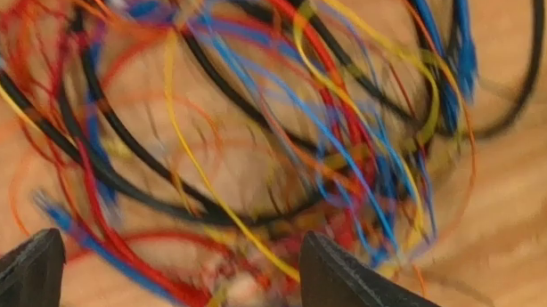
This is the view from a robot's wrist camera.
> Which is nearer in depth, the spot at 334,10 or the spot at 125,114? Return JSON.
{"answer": "spot at 125,114"}
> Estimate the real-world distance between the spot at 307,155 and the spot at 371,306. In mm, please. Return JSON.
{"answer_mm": 283}
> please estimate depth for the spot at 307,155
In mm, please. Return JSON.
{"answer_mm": 379}
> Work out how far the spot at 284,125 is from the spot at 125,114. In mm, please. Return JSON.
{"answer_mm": 103}
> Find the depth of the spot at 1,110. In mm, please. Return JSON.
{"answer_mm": 321}
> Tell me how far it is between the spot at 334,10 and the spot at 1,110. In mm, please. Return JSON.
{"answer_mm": 226}
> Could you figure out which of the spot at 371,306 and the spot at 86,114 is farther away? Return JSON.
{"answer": "spot at 86,114"}
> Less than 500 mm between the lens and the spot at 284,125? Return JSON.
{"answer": true}
